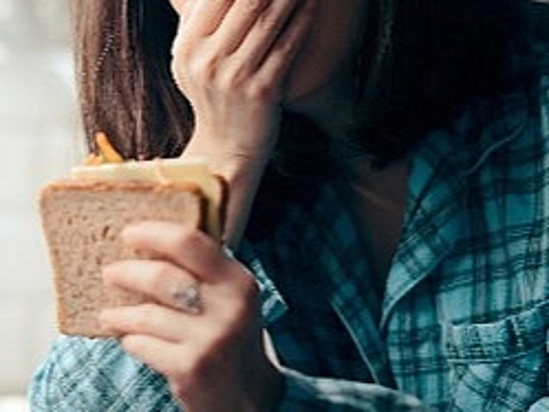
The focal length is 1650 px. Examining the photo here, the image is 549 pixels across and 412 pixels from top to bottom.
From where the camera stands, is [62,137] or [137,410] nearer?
[137,410]

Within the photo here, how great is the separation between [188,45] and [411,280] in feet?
0.79

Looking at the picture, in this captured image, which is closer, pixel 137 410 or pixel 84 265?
pixel 84 265

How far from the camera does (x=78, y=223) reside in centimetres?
96

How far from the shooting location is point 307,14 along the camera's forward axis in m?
1.25

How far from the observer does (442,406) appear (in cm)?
125

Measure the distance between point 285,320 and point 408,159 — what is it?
0.16 meters

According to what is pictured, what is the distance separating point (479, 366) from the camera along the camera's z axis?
3.95 feet

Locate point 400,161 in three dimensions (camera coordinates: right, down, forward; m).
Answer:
(0.10, -0.03, 1.31)

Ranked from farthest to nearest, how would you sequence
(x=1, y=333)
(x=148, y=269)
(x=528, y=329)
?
(x=1, y=333), (x=528, y=329), (x=148, y=269)

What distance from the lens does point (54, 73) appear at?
1847mm

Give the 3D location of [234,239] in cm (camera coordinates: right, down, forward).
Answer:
(-3, 2, 123)

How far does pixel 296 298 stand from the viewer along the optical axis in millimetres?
1279

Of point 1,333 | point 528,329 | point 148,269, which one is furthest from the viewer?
point 1,333

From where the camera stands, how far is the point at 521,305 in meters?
1.18

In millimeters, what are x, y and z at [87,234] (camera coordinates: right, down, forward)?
(-109, 17, 955)

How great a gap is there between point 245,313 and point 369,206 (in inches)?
19.2

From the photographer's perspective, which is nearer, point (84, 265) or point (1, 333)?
point (84, 265)

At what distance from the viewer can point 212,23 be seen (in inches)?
46.5

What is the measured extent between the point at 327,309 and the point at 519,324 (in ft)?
0.56

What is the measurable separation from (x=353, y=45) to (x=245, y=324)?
0.52m

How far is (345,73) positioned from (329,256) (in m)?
0.16

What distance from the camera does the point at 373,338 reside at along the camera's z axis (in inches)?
49.5
